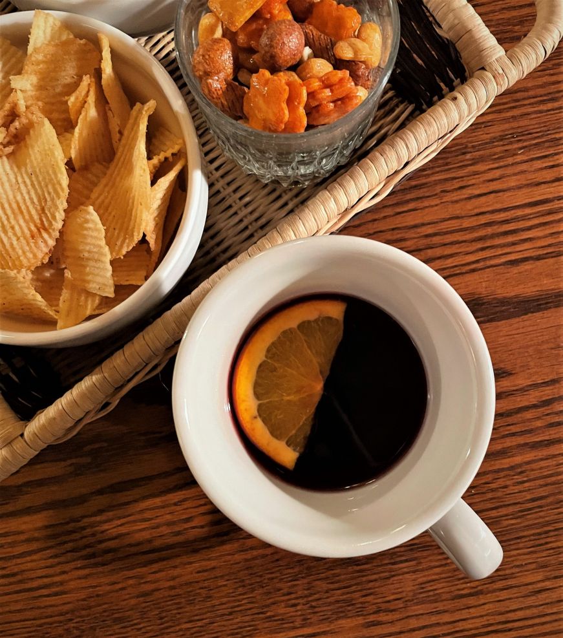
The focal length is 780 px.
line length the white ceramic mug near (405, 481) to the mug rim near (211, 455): 6.2 cm
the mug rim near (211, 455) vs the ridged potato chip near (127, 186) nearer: the mug rim
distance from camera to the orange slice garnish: 27.1 cm
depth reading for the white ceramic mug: 24.9 cm
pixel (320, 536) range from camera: 23.4 cm
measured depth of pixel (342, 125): 26.5 cm
